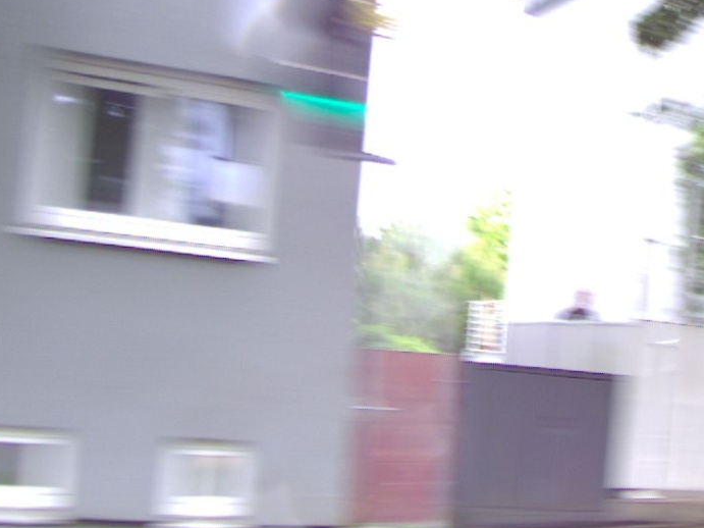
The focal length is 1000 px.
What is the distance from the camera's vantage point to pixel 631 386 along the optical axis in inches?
319

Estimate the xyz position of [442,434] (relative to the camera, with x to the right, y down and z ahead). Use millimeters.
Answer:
(705, 1277, 7837)

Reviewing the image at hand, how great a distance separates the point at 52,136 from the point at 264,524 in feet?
9.99

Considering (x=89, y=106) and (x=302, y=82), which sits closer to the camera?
(x=302, y=82)

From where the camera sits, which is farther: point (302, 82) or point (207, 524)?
point (207, 524)

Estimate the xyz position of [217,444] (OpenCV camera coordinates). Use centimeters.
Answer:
(-96, 129, 765)

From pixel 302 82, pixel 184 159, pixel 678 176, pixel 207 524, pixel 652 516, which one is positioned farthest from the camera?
pixel 184 159

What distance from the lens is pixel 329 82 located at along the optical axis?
13.3 feet

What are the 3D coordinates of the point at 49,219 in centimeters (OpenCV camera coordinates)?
(-206, -27, 772)

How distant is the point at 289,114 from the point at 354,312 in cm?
143

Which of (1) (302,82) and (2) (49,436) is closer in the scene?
(1) (302,82)

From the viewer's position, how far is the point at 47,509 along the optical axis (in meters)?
7.32

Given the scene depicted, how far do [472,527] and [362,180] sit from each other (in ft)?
8.80

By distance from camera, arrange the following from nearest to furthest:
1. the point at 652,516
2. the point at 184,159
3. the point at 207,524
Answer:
1. the point at 207,524
2. the point at 652,516
3. the point at 184,159

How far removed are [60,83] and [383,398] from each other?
317cm

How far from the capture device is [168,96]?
7875 mm

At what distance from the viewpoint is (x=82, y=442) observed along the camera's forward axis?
7397 mm

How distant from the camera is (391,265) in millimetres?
19476

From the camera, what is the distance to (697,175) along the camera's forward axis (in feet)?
37.0

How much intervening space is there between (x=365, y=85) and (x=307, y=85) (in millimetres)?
244

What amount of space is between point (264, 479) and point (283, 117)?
2.51 m

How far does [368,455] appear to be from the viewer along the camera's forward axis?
25.4 ft

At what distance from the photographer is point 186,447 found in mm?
7611
